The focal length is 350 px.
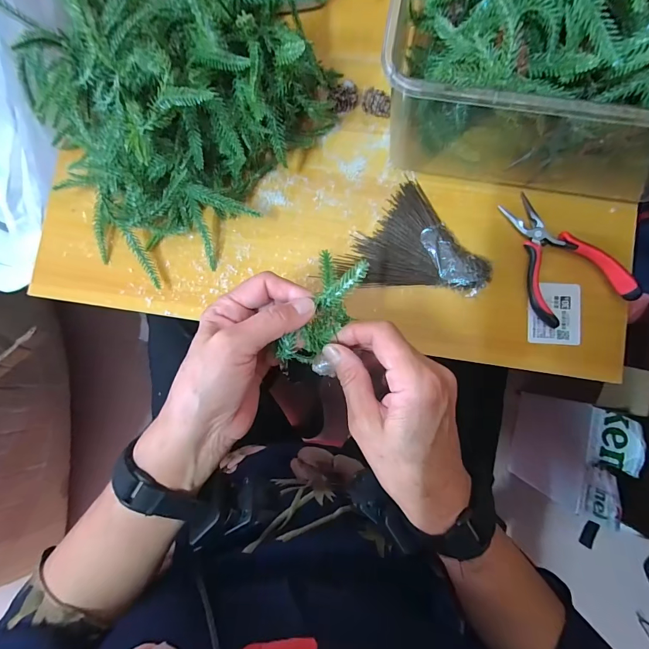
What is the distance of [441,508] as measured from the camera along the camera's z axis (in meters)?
0.21

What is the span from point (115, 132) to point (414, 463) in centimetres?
35.0

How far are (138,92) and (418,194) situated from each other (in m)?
0.26

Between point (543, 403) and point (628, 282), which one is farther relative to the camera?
point (543, 403)

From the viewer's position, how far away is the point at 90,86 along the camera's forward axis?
30.8 centimetres

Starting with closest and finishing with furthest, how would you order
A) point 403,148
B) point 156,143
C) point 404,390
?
1. point 404,390
2. point 156,143
3. point 403,148

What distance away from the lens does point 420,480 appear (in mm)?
209

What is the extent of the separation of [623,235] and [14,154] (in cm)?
61.1

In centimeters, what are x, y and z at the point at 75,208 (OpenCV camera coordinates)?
(-26.4, -12.3, 37.5)

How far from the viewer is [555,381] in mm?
684

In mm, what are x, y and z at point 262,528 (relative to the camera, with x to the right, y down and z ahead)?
(-48, 157, 271)

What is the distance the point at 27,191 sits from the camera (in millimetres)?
379

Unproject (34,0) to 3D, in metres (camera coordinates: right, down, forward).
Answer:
(-0.293, -0.326, 0.357)

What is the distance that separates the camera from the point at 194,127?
309mm

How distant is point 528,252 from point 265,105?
0.28 meters

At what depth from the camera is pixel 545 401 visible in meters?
0.72

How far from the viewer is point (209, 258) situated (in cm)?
35.8

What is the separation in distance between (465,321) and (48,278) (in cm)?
43.2

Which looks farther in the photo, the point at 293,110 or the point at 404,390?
the point at 293,110

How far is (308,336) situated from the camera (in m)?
0.25

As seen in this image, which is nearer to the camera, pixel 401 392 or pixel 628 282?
pixel 401 392

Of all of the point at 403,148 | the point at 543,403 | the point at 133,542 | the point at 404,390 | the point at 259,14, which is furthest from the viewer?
the point at 543,403

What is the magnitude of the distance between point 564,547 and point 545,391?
1.259 feet
